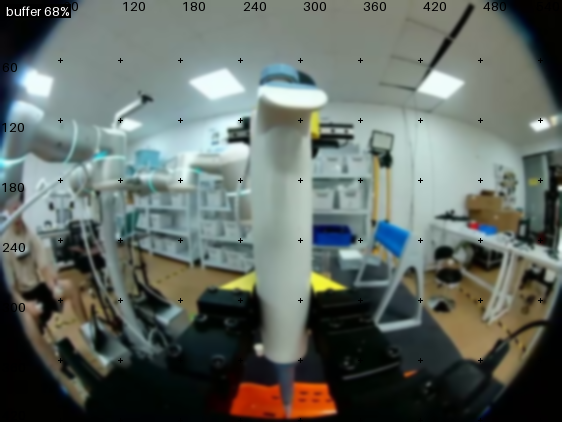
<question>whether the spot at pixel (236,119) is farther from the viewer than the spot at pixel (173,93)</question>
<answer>Yes.</answer>
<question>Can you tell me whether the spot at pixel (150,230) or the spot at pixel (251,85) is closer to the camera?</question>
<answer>The spot at pixel (251,85).</answer>
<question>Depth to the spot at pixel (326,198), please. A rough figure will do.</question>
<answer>Around 2.1 meters.</answer>
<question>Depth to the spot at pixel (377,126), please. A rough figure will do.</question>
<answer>Around 2.4 meters.</answer>
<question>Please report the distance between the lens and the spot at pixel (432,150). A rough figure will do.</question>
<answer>Around 2.3 meters.</answer>
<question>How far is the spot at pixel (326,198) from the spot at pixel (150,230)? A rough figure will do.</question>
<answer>Around 3.4 meters.</answer>
